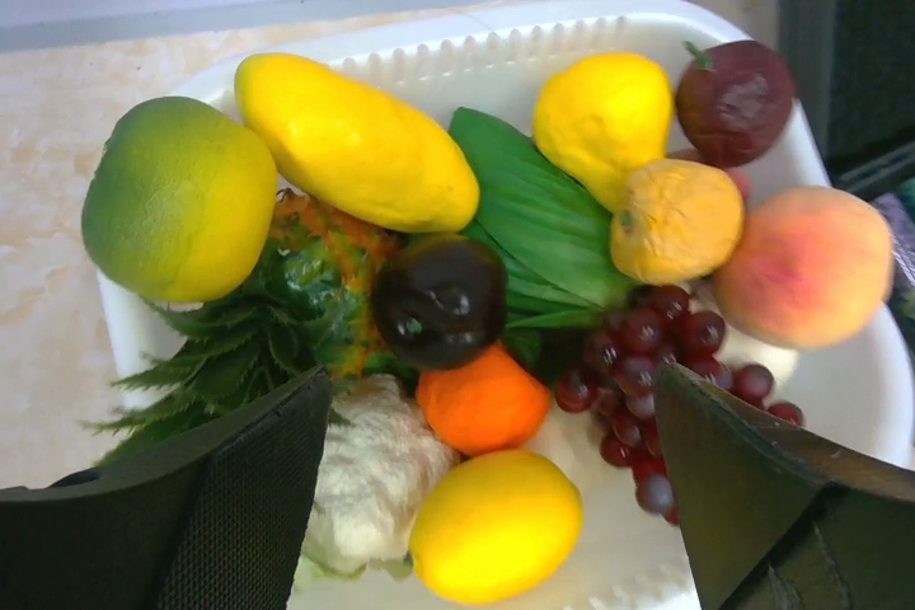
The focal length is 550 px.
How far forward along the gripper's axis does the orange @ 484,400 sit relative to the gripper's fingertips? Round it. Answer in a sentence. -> The approach-axis offset between the TCP and the orange @ 484,400 is 2 inches.
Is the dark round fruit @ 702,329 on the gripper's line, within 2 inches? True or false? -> false
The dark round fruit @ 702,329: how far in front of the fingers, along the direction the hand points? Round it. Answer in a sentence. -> Looking down the gripper's axis, the fingertips are behind the dark round fruit @ 702,329 by 3 inches.
